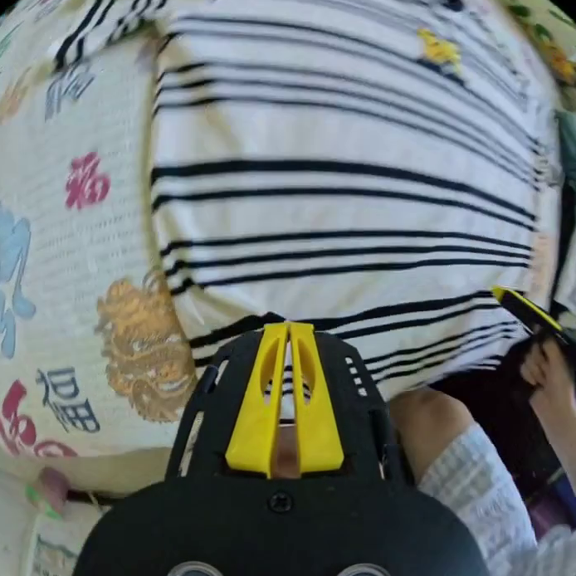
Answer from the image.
Depth to pixel (310, 141), please.
A) 17 cm
B) 9 cm

A)

the camera and pixel (312, 457) more than 10 cm apart?
A) Yes
B) No

B)

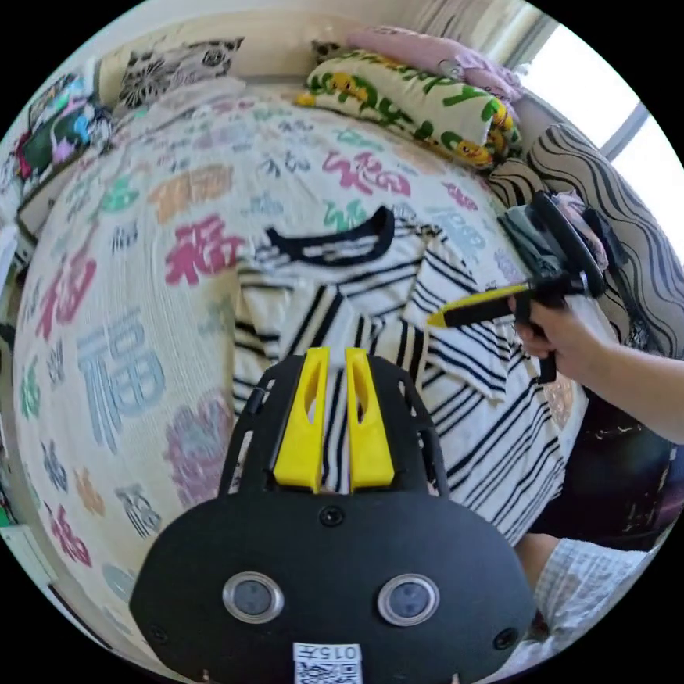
Depth to pixel (316, 157), please.
A) 92 cm
B) 41 cm
C) 61 cm

B)

the camera and pixel (242, 308) more than 60 cm apart?
A) Yes
B) No

B)

